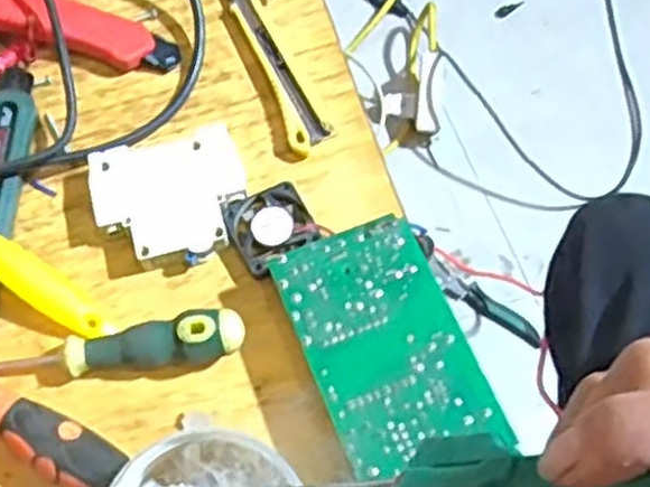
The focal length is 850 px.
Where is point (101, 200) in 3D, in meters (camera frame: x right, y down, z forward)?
(-0.112, -0.021, 0.422)

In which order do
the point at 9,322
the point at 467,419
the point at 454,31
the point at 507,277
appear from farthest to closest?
1. the point at 454,31
2. the point at 507,277
3. the point at 9,322
4. the point at 467,419

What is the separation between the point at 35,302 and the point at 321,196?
15.4cm

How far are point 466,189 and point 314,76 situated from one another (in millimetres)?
602

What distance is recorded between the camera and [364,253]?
40.3 centimetres

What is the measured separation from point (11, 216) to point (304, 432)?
0.185 m

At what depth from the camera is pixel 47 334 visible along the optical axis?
41.5 centimetres

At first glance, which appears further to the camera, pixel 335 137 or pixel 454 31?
pixel 454 31

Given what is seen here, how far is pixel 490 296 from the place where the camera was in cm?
101.0

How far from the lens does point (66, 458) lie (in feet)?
1.208

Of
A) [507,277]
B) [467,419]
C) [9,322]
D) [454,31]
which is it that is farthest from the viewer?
[454,31]

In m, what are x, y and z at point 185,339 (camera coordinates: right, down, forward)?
(-0.064, 0.044, 0.389)

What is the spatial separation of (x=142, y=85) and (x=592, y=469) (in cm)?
33.4

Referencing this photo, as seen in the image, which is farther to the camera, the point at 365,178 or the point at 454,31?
the point at 454,31

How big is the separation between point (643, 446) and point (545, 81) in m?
0.951

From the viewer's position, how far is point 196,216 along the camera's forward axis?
0.422 meters

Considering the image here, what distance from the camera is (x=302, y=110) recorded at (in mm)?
455

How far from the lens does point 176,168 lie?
43.1 centimetres

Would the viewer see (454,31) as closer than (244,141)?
No

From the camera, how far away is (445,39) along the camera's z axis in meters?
1.111

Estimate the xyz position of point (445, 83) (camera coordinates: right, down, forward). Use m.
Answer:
(0.144, -0.191, 1.010)

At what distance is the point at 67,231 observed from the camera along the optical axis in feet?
1.426

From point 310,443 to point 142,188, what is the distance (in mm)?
150
